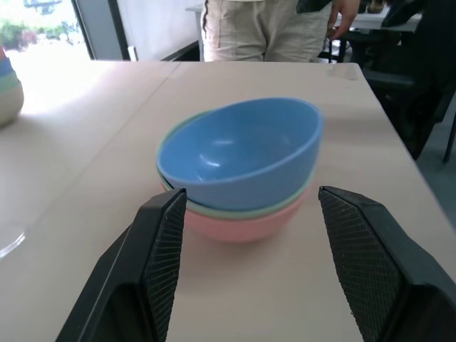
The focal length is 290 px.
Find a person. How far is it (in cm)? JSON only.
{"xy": [268, 28], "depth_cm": 83.2}
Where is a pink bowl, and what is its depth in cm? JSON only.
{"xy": [238, 228], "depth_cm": 19.4}
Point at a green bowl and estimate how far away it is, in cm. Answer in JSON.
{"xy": [246, 214], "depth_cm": 18.6}
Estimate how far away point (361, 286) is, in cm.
7.3
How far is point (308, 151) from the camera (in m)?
0.186
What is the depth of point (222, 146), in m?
0.281
